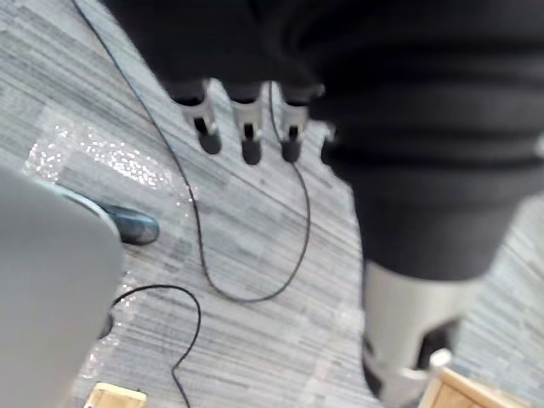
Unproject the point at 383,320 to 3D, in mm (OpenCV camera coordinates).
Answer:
(27, 29, 66)

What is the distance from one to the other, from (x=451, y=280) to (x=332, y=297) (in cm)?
72.3

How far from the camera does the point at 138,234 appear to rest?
1.655ft

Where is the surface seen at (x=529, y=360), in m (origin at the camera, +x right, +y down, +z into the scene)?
(1.180, 0.715, 1.170)

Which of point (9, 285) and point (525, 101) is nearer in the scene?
point (525, 101)

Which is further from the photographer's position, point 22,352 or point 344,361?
point 344,361

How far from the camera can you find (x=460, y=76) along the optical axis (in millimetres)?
43

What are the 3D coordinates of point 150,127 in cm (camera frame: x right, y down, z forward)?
(-26.8, -17.2, 53.5)

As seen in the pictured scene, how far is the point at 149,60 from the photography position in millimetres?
82

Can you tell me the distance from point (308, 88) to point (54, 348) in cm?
18.9

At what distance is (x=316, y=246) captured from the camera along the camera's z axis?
0.701 metres

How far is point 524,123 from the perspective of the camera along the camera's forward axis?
4.4 centimetres

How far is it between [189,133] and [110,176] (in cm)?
18.1

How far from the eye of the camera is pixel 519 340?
1.122m

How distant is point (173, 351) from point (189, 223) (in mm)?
293

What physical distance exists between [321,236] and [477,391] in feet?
1.960

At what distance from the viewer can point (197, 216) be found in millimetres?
580

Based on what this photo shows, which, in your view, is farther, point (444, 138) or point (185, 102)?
point (185, 102)

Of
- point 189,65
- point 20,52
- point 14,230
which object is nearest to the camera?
point 189,65

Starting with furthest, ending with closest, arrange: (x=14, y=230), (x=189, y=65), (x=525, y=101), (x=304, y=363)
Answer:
(x=304, y=363) > (x=14, y=230) > (x=189, y=65) > (x=525, y=101)

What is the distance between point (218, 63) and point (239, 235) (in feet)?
1.822

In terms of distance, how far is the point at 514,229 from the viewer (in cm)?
104.9

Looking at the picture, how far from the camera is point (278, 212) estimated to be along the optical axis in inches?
25.70
